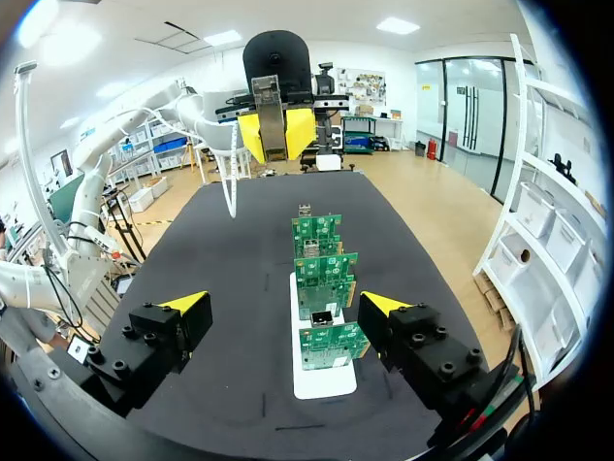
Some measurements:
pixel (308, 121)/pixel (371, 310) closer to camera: Pixel (371, 310).
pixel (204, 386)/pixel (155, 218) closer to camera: Pixel (204, 386).
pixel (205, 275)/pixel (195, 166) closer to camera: Pixel (205, 275).
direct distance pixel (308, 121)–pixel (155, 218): 274.2 centimetres.
